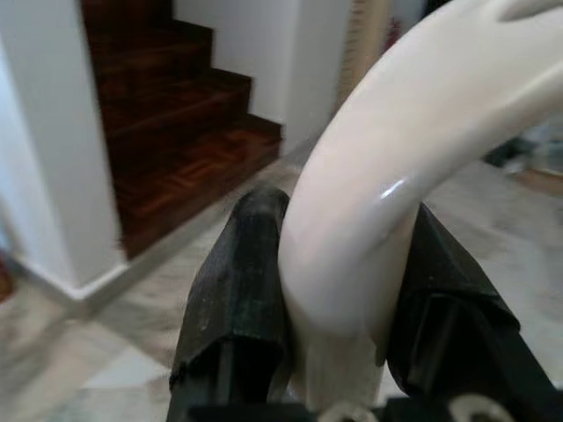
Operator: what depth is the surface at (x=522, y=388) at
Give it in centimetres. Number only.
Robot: 6.6
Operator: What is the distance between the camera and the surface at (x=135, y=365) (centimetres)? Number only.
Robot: 87.1
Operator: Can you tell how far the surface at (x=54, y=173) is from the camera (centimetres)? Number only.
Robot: 77.5
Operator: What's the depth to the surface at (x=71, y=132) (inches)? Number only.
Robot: 30.7
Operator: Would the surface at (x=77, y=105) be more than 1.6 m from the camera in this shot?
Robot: No
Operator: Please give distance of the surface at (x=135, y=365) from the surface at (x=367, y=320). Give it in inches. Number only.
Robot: 38.1
